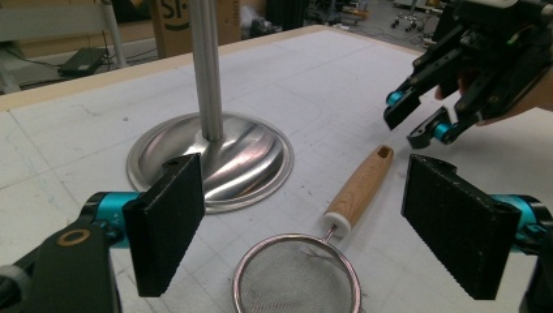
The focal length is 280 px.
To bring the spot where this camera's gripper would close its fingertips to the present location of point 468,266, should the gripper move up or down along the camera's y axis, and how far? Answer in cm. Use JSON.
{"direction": "down", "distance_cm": 2.0}

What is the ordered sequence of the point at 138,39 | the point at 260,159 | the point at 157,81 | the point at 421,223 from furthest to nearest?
the point at 138,39 → the point at 157,81 → the point at 260,159 → the point at 421,223

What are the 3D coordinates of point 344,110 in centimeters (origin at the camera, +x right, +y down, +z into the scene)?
(8.5, -5.8, 35.3)

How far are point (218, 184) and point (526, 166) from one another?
311 millimetres

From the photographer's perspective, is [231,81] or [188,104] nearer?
[188,104]

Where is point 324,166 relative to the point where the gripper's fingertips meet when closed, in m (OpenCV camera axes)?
(0.034, 0.001, 0.151)

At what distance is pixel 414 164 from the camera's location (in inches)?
3.82

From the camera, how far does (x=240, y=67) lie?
0.439 m

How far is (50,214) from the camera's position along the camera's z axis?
0.651ft

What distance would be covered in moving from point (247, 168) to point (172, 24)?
1.709m

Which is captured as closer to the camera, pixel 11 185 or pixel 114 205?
pixel 114 205

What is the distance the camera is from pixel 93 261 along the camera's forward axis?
53 millimetres

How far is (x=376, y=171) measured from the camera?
0.238 metres

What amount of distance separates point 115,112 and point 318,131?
224 millimetres

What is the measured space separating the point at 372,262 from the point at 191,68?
0.364 m

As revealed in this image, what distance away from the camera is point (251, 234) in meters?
0.198

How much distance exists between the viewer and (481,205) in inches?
2.61

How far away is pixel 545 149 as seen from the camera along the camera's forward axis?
0.319m

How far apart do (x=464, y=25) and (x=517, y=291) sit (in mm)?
219

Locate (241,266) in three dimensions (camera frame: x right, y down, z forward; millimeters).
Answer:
(-21, 67, 171)

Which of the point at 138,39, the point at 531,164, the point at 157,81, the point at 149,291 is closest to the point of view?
the point at 149,291

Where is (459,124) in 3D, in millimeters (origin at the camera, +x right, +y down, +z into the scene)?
(154, -27, 237)

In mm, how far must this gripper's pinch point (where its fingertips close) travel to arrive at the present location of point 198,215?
42

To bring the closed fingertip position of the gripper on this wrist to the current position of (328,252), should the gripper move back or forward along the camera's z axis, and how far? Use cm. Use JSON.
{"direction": "forward", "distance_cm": 6.8}

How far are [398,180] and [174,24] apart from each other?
1.755 meters

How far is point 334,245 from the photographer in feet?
0.645

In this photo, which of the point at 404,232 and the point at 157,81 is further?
the point at 157,81
